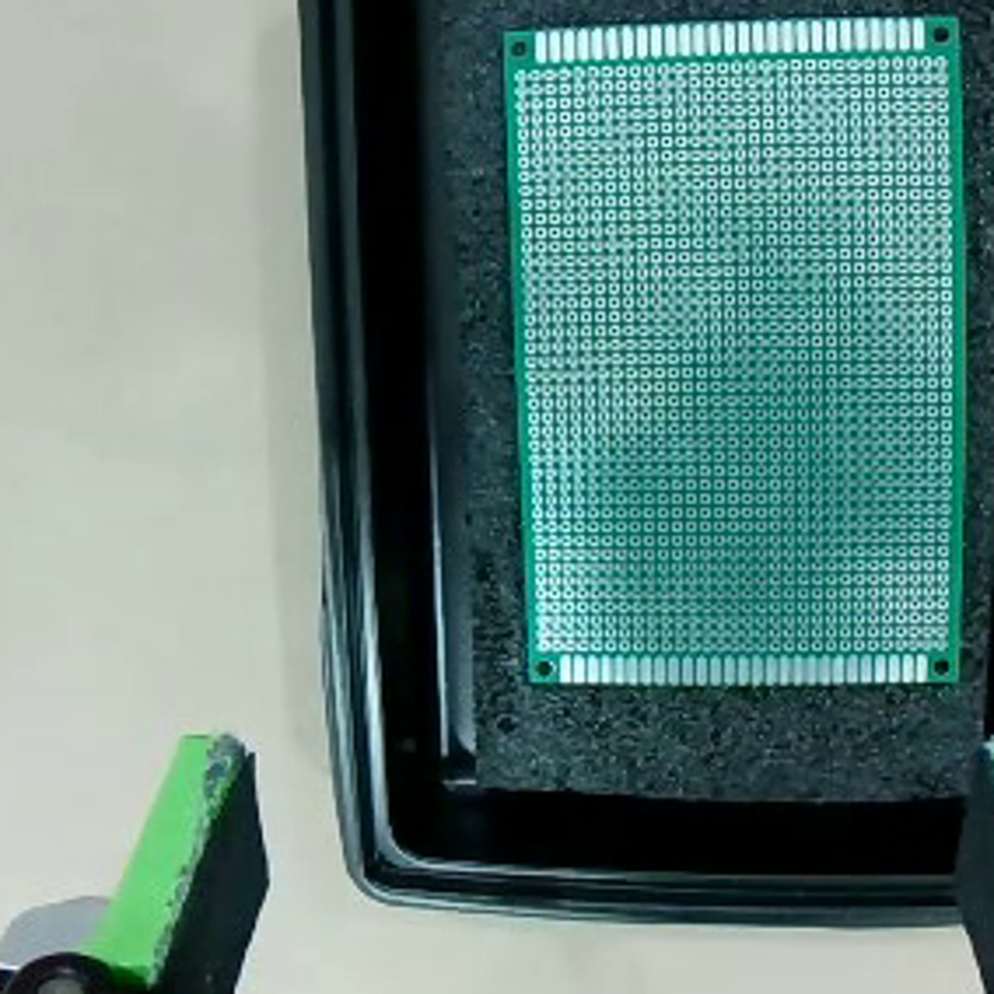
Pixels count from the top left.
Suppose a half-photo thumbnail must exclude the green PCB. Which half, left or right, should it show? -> left
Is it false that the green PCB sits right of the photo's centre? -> no
